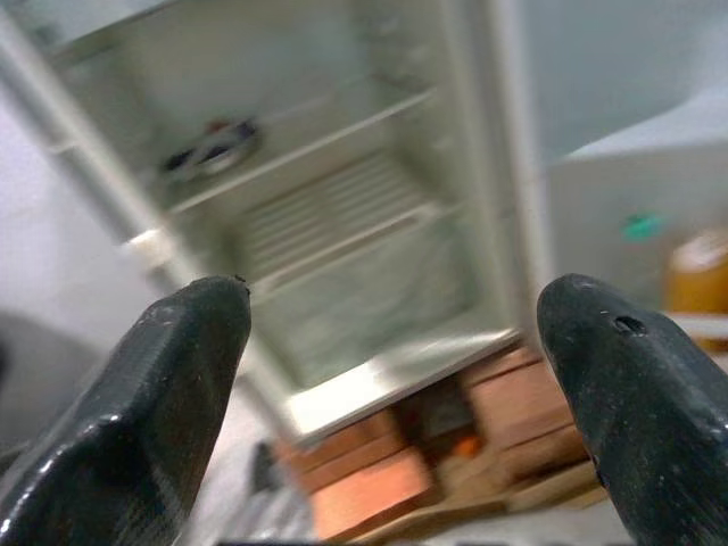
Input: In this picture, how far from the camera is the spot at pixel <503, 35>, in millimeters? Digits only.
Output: 443
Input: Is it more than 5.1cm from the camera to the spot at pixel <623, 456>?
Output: Yep.
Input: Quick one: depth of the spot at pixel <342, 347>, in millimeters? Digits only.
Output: 812
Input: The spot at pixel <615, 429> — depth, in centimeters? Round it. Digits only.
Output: 7
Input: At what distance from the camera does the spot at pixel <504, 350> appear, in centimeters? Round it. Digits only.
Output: 81
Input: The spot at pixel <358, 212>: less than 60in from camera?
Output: Yep.
